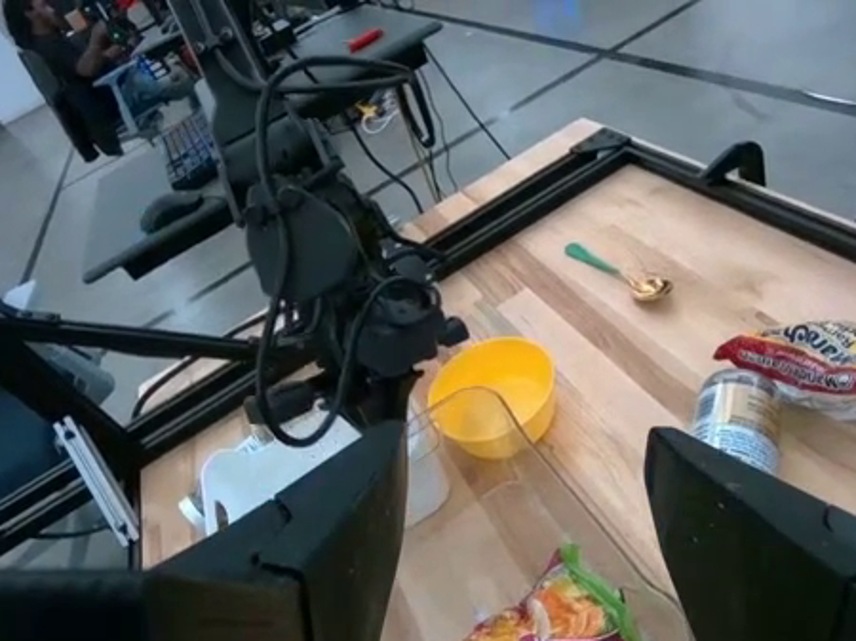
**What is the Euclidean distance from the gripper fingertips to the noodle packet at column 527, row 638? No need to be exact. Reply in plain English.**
I estimate 312 mm.

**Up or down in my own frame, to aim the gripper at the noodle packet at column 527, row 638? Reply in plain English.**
Go down.

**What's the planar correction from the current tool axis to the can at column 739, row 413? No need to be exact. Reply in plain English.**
Go 175 mm to the right and 141 mm down.

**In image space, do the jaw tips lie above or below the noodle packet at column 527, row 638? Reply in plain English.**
The jaw tips appear above the noodle packet at column 527, row 638 in the picture.

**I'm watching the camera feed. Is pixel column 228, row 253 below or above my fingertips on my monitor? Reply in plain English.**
In the image, pixel column 228, row 253 is above the fingertips.

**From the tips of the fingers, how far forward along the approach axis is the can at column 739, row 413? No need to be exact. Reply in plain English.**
291 mm.

